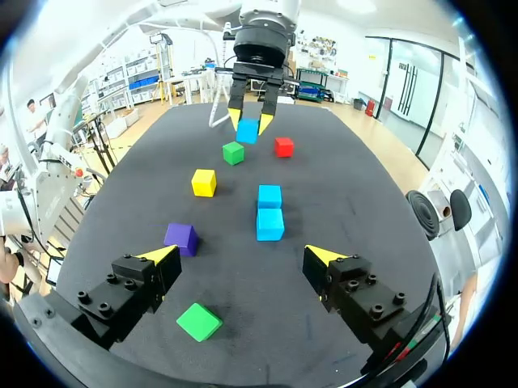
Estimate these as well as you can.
i need the depth for the green cube at (232, 149)
Give it in centimeters. Leave out the unit.
30.9
Work out how far the purple cube at (180, 234) is from the camera's viewpoint. Give it in centimeters. Leave out the unit.
17.9
Width across the green cube at (232, 149), please. Give it in centimeters. Leave out the unit.
3.8
I'd like the distance from the camera to the red cube at (285, 145). Give it in centimeters. Leave out the unit.
33.0
